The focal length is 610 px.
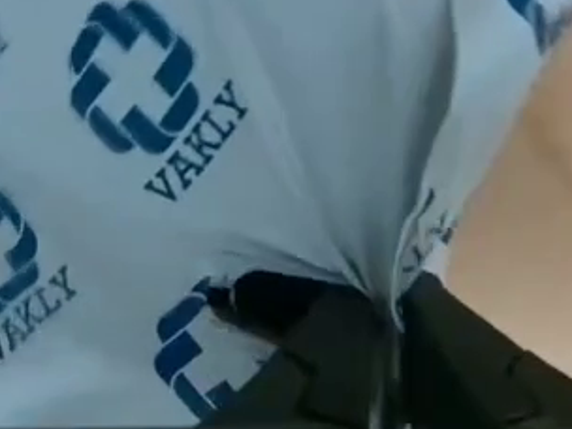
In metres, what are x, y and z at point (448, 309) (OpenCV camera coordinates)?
(0.024, 0.014, 0.087)

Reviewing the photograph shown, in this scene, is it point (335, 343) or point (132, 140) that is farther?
point (132, 140)

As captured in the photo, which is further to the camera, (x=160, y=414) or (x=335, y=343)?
(x=160, y=414)

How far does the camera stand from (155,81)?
0.111 m

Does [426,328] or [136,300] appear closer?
[426,328]

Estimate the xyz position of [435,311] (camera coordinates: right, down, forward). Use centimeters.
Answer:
(2.2, 1.4, 8.7)

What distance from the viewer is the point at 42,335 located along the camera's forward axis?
121 millimetres

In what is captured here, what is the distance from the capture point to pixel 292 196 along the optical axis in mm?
105

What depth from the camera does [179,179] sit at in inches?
4.32

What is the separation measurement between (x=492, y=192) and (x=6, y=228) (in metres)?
0.096

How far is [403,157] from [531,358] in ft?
0.134

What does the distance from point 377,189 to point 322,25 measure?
29 millimetres

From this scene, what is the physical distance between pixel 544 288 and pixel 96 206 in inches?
3.56

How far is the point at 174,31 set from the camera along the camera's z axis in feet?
0.361

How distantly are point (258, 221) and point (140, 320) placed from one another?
0.030 meters

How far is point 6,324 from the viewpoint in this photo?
12.4 cm

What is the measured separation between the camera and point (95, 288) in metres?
0.117

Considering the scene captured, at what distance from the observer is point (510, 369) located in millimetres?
69

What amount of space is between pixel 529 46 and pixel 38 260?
9.7 centimetres

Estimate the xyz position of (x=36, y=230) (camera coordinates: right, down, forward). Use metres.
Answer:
(-0.047, 0.003, 0.120)

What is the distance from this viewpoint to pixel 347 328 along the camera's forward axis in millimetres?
82
